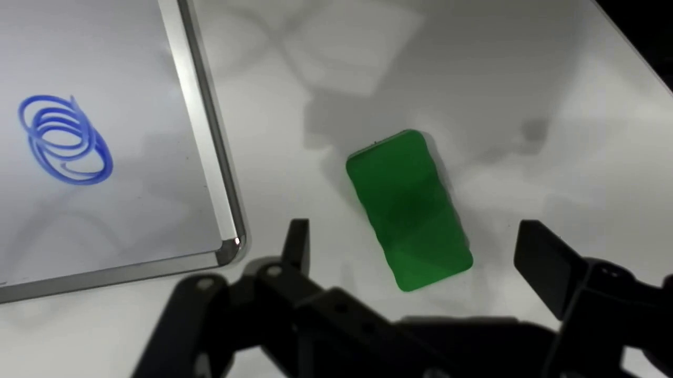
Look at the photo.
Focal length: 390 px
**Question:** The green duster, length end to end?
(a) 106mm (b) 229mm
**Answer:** (a)

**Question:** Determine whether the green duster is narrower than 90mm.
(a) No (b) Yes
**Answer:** (b)

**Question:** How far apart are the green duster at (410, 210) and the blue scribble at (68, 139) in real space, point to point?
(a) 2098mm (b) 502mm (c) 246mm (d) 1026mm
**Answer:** (c)

